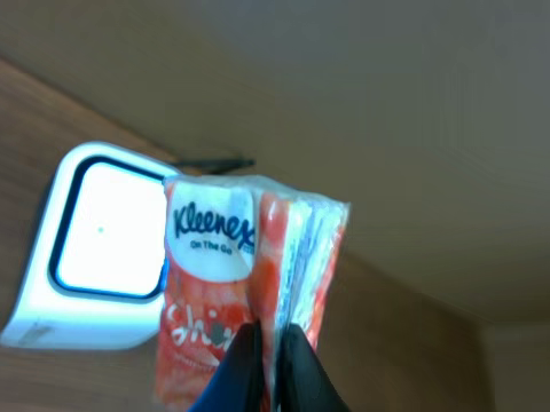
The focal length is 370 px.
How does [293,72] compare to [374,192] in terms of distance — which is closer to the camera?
[293,72]

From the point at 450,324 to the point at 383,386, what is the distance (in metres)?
0.298

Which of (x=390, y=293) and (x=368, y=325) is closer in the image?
(x=368, y=325)

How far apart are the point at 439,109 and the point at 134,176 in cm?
23.8

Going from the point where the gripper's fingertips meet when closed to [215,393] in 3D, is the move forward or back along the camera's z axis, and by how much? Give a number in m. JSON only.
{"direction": "back", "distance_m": 0.035}

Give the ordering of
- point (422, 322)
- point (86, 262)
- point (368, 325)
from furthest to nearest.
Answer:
point (422, 322)
point (368, 325)
point (86, 262)

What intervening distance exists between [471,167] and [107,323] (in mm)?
335

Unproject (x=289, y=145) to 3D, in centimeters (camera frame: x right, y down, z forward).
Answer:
(1.4, -5.7, 35.4)

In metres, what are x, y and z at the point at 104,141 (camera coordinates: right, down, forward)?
(-0.155, -0.059, 0.335)

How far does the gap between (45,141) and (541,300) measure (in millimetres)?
741

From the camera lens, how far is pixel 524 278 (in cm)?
55.8

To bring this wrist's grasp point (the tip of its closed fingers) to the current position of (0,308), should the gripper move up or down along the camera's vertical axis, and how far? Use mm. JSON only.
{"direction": "down", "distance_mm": 32}

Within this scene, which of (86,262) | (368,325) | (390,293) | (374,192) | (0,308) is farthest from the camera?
(390,293)

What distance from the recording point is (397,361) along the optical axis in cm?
54.7

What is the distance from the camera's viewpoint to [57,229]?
209 mm

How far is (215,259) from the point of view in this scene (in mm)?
106

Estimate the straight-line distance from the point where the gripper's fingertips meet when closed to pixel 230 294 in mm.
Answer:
17

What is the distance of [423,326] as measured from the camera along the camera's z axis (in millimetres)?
643

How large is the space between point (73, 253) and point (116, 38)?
0.162 m

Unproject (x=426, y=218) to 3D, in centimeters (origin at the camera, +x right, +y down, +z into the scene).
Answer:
(17.8, 1.4, 43.7)

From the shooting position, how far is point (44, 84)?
0.312 meters

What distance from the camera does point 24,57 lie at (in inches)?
11.58

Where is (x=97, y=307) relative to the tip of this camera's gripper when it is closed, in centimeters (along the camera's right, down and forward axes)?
(-10.5, 2.6, 12.5)

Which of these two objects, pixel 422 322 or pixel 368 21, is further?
pixel 422 322

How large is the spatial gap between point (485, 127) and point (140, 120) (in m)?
0.304

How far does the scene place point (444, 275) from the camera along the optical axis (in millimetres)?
575

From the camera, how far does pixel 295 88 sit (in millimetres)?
295
